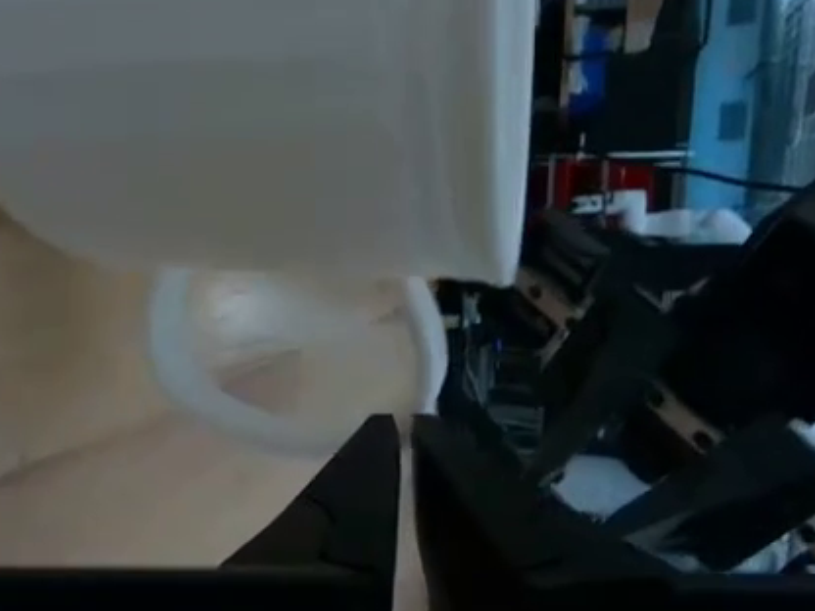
What side-to-side motion aligns the claw with the white mug at pixel column 210, row 124 (centimetres)? Positive means right.
Answer:
-2.8
Please report the up or down distance, in the wrist camera image, between the gripper's pointing line and the white mug at pixel column 210, row 124. Use centimetres. Use signs: + is down.
Answer:
-5.3
